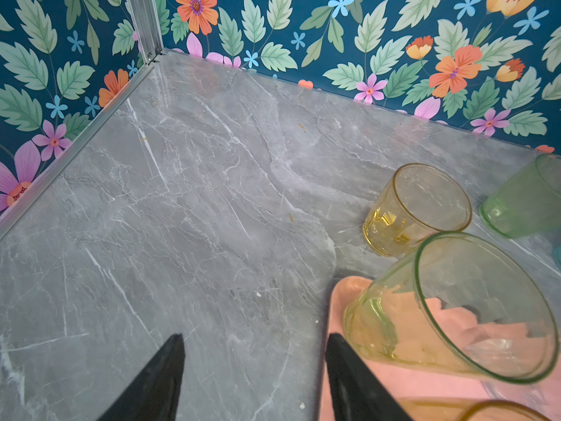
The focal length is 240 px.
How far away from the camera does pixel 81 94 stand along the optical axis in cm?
37.9

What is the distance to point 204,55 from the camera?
20.14 inches

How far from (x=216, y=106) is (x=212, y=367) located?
0.375 meters

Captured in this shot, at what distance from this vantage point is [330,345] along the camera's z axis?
9.2 cm

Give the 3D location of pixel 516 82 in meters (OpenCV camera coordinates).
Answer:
(0.415, -0.212, 0.466)

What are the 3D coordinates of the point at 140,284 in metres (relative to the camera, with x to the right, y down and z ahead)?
(-0.157, 0.077, 0.248)

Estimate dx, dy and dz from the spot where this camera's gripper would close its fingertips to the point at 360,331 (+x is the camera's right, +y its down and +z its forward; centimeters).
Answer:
(8.5, 5.5, 13.8)

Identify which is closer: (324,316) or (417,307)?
(417,307)

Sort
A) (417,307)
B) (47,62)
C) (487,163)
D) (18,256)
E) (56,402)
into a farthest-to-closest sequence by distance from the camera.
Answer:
(487,163), (47,62), (18,256), (56,402), (417,307)

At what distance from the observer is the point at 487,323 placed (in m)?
0.180

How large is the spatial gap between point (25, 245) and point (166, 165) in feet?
0.603

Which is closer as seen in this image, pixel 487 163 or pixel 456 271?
pixel 456 271

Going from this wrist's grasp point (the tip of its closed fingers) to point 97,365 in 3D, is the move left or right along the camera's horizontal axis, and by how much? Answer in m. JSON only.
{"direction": "left", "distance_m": 0.163}

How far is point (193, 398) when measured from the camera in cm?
21.1

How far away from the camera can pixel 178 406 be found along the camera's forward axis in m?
0.205

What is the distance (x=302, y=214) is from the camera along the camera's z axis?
335 mm

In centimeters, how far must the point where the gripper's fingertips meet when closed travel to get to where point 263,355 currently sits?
17.1

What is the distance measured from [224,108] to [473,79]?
0.458 meters

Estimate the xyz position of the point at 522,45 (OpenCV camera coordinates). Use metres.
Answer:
(0.388, -0.248, 0.426)

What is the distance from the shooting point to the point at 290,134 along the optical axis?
413 mm

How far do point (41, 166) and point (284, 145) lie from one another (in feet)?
1.279

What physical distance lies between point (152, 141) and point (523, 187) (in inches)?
20.22

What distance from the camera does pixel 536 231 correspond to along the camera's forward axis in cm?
35.5

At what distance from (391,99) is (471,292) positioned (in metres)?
0.439

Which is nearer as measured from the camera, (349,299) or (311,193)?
(349,299)

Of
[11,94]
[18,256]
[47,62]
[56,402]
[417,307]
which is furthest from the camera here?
[47,62]

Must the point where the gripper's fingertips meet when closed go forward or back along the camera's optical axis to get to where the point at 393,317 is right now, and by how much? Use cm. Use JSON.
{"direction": "forward", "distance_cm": 8.1}
